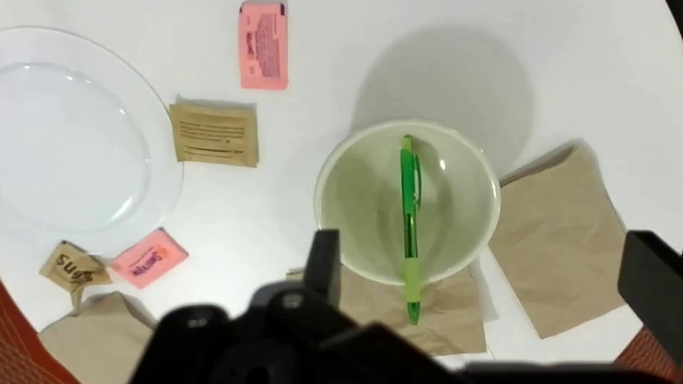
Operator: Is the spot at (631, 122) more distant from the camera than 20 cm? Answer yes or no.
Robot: Yes.
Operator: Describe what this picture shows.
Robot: A robot gripper is over a white table holding a bowl with a green pen resting across it, a plate, brown napkins, and pink and brown packets.
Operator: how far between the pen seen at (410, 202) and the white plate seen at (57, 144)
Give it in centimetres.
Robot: 27.5 cm.
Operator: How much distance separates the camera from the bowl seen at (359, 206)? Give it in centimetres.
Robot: 41.5 cm.
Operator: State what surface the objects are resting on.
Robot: A white tabletop
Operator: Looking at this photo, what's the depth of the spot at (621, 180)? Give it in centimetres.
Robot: 41.9 cm.
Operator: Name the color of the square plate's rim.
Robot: The plate is round, with a whitish rim.
